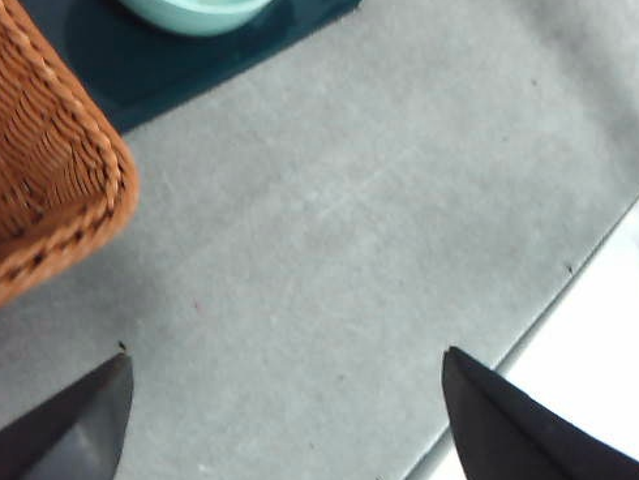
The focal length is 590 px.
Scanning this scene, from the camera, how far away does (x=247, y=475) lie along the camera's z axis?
30.3 centimetres

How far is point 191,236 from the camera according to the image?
1.085ft

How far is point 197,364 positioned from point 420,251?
0.548ft

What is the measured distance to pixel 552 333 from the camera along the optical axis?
0.422 metres

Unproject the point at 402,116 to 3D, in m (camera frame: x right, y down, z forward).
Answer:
(0.060, -0.089, 0.429)

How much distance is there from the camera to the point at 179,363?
0.306m

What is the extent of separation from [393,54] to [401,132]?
0.221 ft

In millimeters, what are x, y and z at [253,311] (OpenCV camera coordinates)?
(-37, 40, 332)

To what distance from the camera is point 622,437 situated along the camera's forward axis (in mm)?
418

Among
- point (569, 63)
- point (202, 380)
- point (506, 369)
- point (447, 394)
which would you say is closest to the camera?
point (447, 394)

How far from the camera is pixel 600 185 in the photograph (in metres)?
0.496

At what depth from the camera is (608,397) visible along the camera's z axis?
424mm

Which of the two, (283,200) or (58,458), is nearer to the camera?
(58,458)

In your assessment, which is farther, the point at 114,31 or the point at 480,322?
the point at 480,322

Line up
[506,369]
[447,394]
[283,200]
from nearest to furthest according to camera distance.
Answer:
[447,394] < [283,200] < [506,369]

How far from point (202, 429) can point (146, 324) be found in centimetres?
6.1

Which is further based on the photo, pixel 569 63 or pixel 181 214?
pixel 569 63

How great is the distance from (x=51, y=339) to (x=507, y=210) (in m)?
0.320

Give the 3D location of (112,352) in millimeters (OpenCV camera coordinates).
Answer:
(-103, 57, 294)

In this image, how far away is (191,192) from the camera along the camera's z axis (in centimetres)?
33.9

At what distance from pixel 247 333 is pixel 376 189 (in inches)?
5.33

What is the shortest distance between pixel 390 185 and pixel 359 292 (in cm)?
8.2

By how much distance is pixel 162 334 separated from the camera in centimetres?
30.7
